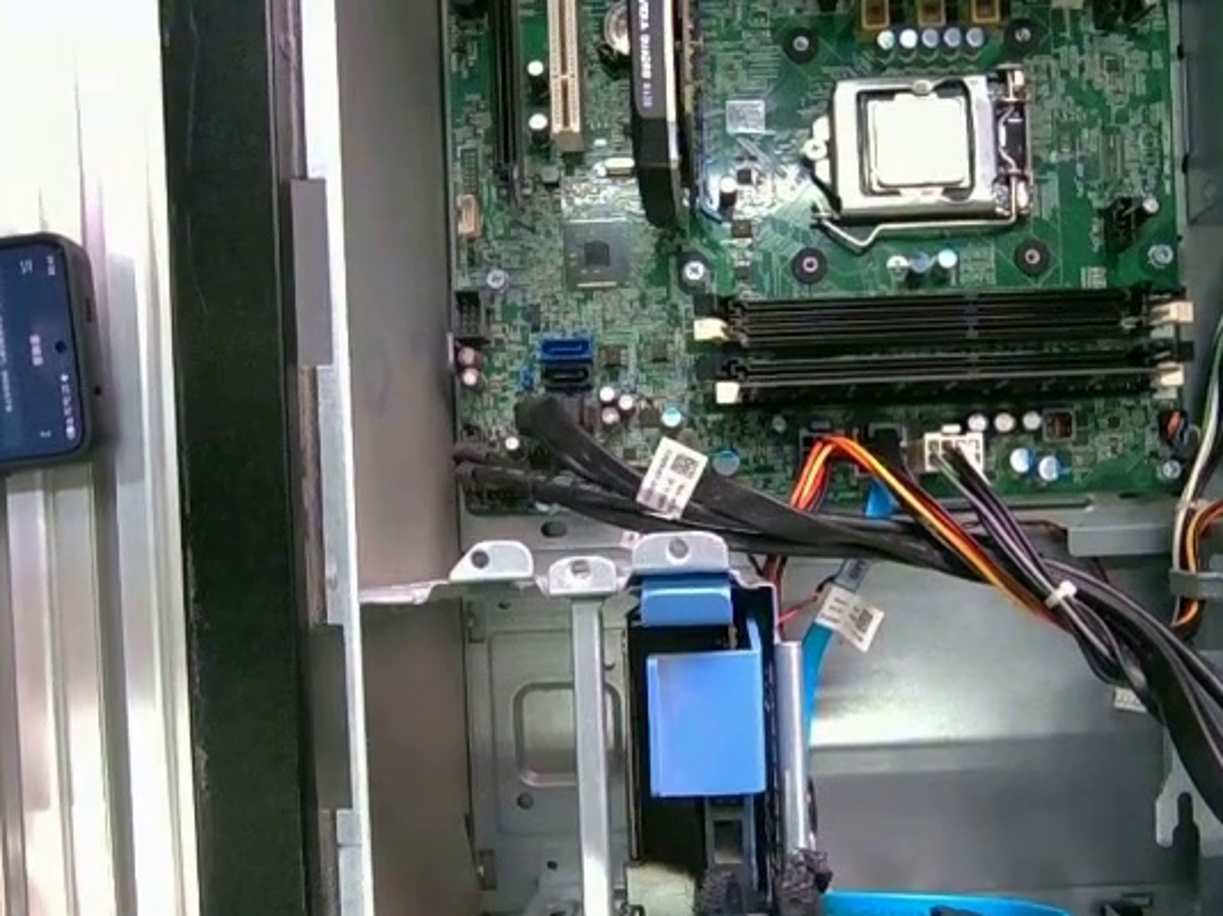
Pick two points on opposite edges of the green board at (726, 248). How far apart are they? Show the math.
Actual size ≈ 24.1 cm
Opposite edges: (454, 248), (1173, 248)
Size in the image = 1173 - 454 = 719 px
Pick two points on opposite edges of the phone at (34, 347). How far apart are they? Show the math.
Actual size ≈ 8.0 cm
Opposite edges: (34, 234), (34, 466)
Size in the image = 466 - 234 = 232 px
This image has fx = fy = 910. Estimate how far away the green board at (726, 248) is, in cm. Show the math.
Depth = focal length * actual size / size in the image = 910 * 24.1 / 719 = 30.5 cm
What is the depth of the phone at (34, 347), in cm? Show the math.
Depth = focal length * actual size / size in the image = 910 * 8.0 / 232 = 31.4 cm
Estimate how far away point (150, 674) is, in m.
0.324
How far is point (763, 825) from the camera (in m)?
0.174
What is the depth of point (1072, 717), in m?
0.325
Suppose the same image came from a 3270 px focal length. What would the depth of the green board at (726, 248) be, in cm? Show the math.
Depth = focal length * actual size / size in the image = 3270 * 24.1 / 719 = 109.6 cm
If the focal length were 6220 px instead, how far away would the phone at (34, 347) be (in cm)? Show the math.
Depth = focal length * actual size / size in the image = 6220 * 8.0 / 232 = 214.5 cm
